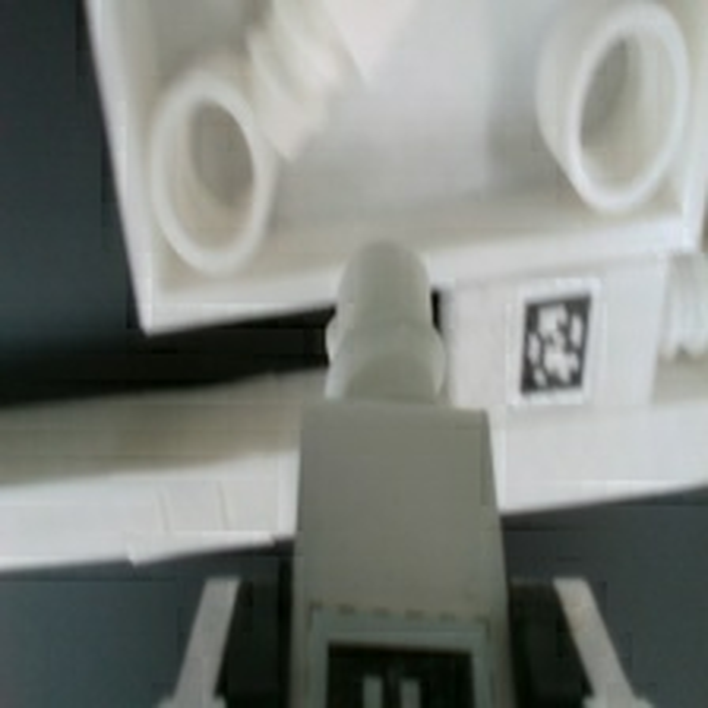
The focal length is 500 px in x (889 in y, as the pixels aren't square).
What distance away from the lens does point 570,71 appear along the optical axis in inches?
5.54

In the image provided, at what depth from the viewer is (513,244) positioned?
0.146 m

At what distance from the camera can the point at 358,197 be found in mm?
165

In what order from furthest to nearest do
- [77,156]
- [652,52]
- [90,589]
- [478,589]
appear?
[90,589] → [77,156] → [652,52] → [478,589]

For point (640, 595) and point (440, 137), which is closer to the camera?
point (440, 137)

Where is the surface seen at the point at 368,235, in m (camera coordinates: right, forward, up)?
(0.003, 0.151, 0.019)

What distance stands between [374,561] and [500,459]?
0.105m

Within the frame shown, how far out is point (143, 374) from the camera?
18.5cm

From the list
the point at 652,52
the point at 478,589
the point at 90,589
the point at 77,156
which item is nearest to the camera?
the point at 478,589

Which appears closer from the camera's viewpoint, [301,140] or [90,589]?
[301,140]

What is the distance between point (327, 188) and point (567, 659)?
115 mm

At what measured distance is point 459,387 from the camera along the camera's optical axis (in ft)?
0.525

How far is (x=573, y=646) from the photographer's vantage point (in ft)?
0.241

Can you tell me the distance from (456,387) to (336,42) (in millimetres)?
71

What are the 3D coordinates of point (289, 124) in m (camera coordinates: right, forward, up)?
(-0.020, 0.140, 0.035)

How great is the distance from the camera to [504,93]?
157 mm

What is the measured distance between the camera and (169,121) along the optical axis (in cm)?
14.1

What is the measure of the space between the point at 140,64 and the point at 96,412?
8.0 cm

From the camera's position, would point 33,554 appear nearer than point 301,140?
No

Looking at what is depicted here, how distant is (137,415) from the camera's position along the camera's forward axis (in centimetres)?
18.2

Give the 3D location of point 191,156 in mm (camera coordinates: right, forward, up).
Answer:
(-51, 152, 33)

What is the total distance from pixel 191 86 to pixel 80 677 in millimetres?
174

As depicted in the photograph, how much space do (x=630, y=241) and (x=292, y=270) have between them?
0.099 m
